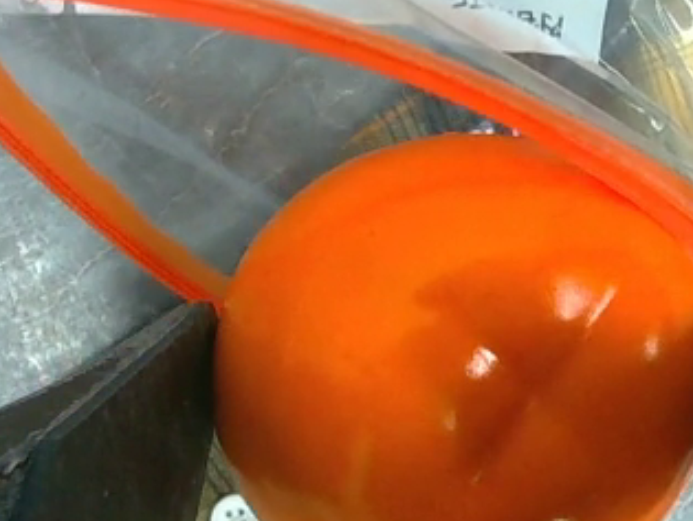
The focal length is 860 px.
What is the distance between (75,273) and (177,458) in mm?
110

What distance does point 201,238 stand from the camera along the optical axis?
231mm

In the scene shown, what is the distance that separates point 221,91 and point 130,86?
22 mm

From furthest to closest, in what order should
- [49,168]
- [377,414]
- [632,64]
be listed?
[632,64] → [49,168] → [377,414]

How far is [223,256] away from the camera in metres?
0.233

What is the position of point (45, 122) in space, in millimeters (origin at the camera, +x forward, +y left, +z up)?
(174, 57, 27)

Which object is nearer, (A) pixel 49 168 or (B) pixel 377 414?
(B) pixel 377 414

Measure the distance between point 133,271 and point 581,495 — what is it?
14.3cm

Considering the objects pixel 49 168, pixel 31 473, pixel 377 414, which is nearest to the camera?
pixel 31 473

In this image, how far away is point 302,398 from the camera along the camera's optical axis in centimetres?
12.2

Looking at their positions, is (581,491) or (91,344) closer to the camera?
(581,491)

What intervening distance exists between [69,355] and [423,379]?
137mm

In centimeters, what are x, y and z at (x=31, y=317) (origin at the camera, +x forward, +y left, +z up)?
(22.7, 7.6, -1.4)

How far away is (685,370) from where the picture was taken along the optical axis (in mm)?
122

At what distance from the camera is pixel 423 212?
4.87 inches

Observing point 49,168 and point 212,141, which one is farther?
point 212,141

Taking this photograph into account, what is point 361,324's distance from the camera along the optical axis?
0.119 metres

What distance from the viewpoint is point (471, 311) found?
0.118 metres

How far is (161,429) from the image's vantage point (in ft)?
0.402

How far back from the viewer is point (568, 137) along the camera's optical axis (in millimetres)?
127

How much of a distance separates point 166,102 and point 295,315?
0.118 metres

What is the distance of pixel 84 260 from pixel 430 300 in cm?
13.3

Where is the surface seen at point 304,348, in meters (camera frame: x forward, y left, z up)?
(0.122, 0.005, -0.012)
